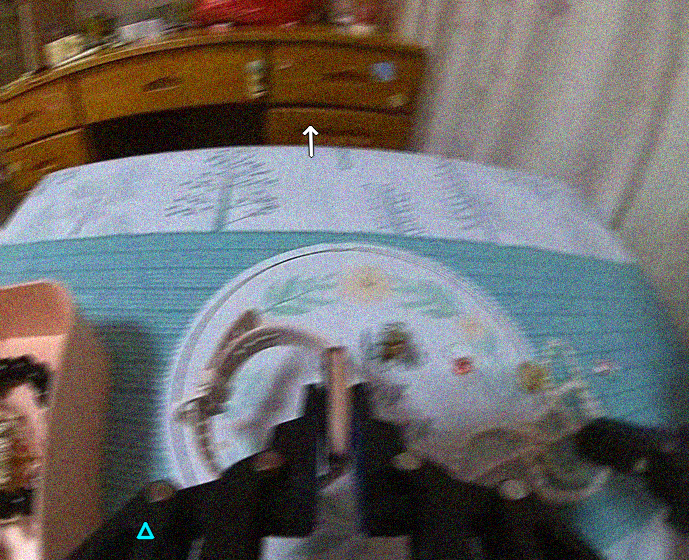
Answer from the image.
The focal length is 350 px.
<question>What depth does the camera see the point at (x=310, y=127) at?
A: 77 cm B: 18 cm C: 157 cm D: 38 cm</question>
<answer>A</answer>
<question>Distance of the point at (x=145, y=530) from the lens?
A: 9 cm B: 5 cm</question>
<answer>B</answer>
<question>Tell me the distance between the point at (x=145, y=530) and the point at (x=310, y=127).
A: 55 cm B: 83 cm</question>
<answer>B</answer>
